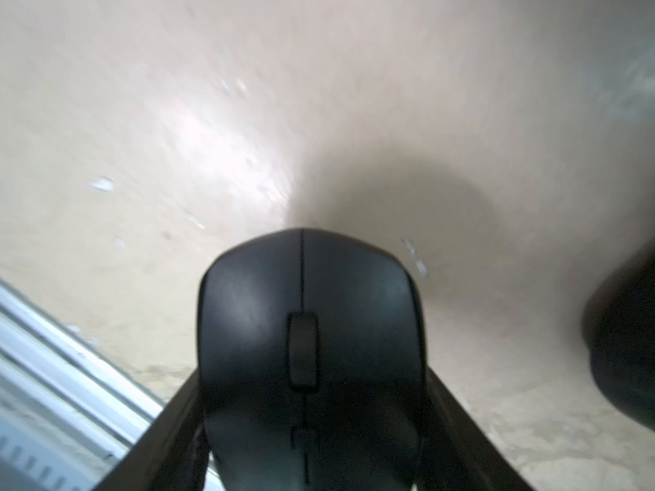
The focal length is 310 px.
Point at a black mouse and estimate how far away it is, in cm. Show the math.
Position in the image: (311, 334)
Opposite edges: (198, 359), (425, 359)
Size in pixels = 425 − 198 = 227 px
Actual size ≈ 5.4 cm
Distance from the camera = focal length × actual size / size in pixels = 310 × 5.4 / 227 = 7.4 cm
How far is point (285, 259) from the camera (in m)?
0.072
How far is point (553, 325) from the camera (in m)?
0.116
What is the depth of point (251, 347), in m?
0.072
